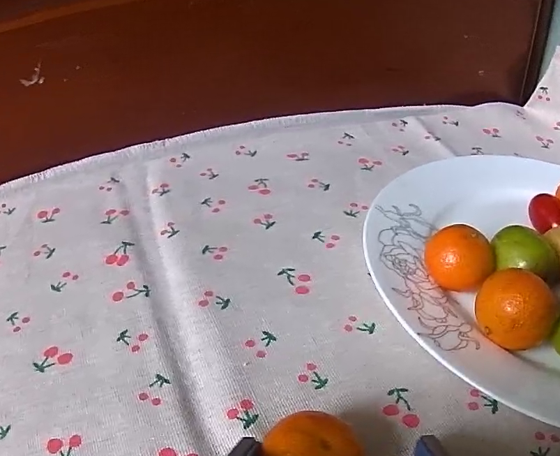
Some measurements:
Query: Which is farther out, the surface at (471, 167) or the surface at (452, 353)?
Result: surface at (471, 167)
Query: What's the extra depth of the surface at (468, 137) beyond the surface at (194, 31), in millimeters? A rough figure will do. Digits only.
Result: 54
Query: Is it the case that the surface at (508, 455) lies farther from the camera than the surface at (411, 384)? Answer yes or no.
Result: No
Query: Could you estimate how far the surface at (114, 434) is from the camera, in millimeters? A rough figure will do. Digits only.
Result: 168
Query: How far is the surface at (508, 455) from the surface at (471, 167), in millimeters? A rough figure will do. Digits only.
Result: 184
